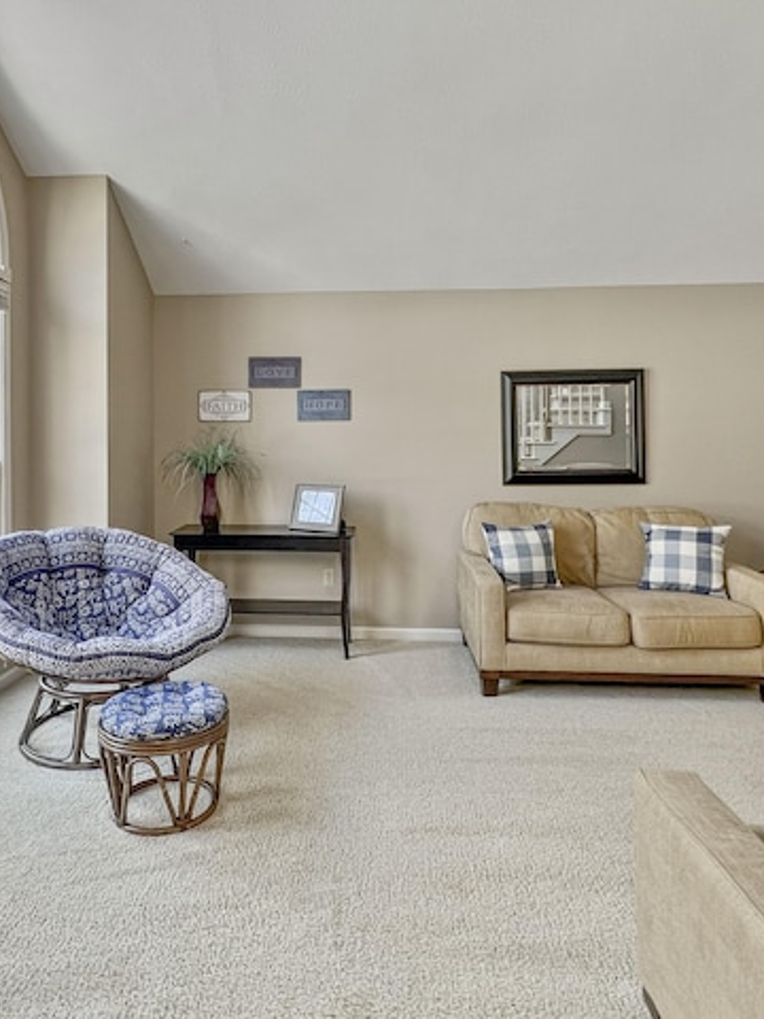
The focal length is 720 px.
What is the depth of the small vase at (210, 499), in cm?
459.0
